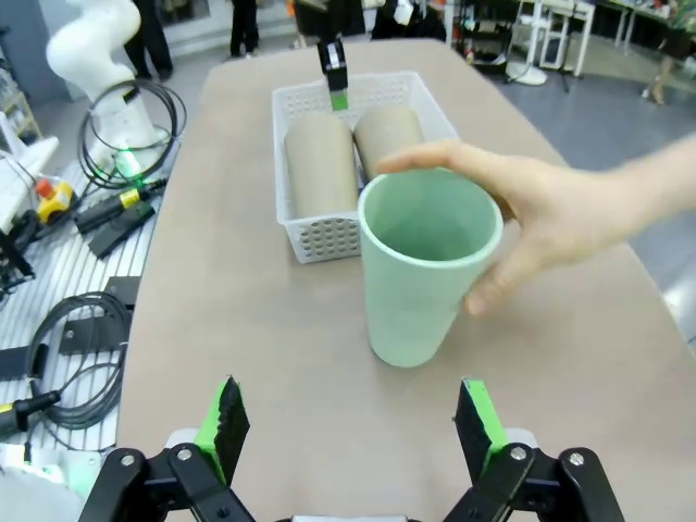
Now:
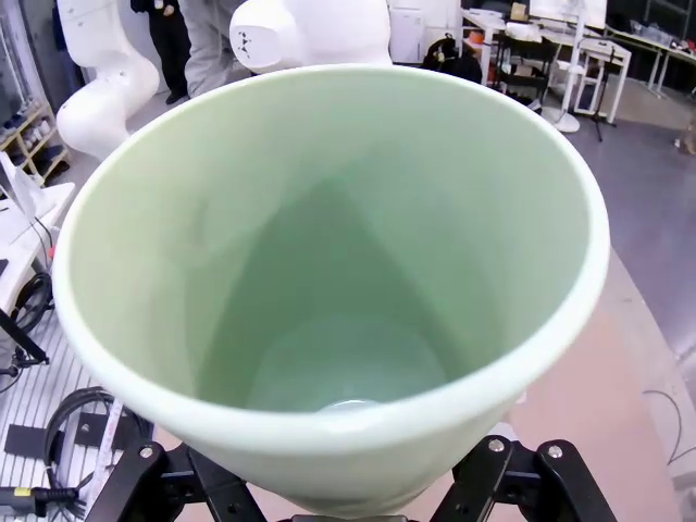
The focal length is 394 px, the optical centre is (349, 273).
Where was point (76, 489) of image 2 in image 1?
[58, 392]
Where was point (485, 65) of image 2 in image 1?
[449, 24]
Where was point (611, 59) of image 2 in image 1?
[574, 14]
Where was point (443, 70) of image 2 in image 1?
[407, 32]
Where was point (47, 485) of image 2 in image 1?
[29, 397]
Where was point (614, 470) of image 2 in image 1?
[600, 291]
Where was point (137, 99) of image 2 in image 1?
[121, 33]
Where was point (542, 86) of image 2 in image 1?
[506, 41]
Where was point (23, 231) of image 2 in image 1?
[11, 181]
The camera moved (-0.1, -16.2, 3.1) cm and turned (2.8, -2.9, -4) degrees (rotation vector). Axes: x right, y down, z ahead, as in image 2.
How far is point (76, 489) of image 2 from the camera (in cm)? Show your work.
Match in image 1: (58, 392)
Lens distortion: too large to triangulate
Estimated depth ≈ 43.1 cm
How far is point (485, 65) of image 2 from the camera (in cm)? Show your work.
Match in image 1: (449, 24)
Lens distortion: too large to triangulate
Estimated depth ≈ 256.0 cm
